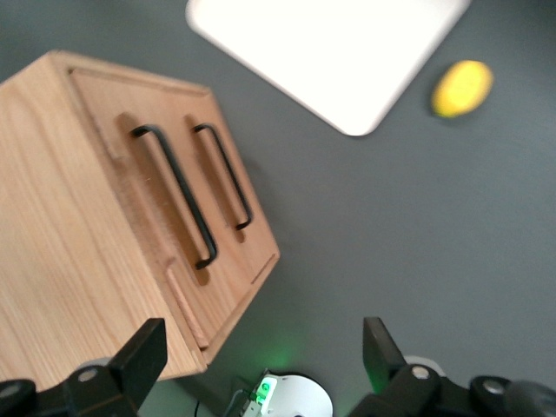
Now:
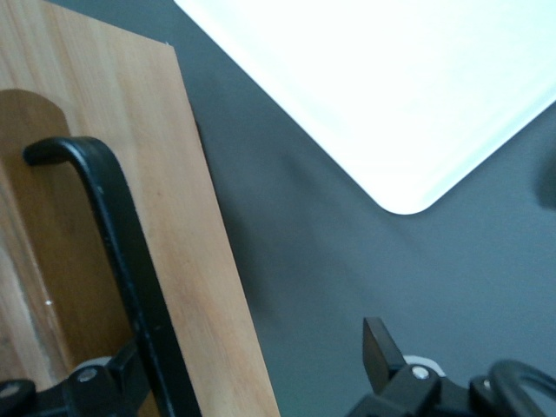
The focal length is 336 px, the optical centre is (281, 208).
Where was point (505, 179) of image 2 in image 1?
[410, 104]
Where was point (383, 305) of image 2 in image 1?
[358, 197]
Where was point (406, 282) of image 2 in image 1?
[369, 179]
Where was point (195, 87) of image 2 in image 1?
[214, 81]
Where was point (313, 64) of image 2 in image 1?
[291, 55]
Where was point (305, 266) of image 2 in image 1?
[305, 185]
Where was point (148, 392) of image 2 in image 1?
on the gripper
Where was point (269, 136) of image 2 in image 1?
[270, 105]
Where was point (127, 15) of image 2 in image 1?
[156, 39]
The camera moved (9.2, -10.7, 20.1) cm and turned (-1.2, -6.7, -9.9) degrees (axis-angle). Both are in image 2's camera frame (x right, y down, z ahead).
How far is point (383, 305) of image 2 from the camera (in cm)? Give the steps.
Same point in image 1: (358, 197)
Lens distortion: small
Without the rotation = (358, 197) rotated by (1.2, 6.7, 9.9) degrees = (402, 207)
Disparity in y = 207 - 305 = -98 px
Pixels from centre = 207 - 208 = -1 px
Depth = (focal length × move down - pixels from centre × move ahead) / disparity = (336 × (-10.7) - (-1) × 20.1) / (-98) = (-3595.2 - (-20.1)) / (-98) = -3575.1 / (-98) = 36.5 cm
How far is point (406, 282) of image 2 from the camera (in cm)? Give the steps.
Same point in image 1: (369, 179)
Lens distortion: small
Without the rotation = (369, 179) rotated by (1.2, 6.7, 9.9) degrees = (417, 190)
Disparity in y = 190 - 282 = -92 px
Pixels from centre = 190 - 208 = -18 px
Depth = (focal length × move down - pixels from centre × move ahead) / disparity = (336 × (-10.7) - (-18) × 20.1) / (-92) = (-3595.2 - (-361.8)) / (-92) = -3233.4 / (-92) = 35.1 cm
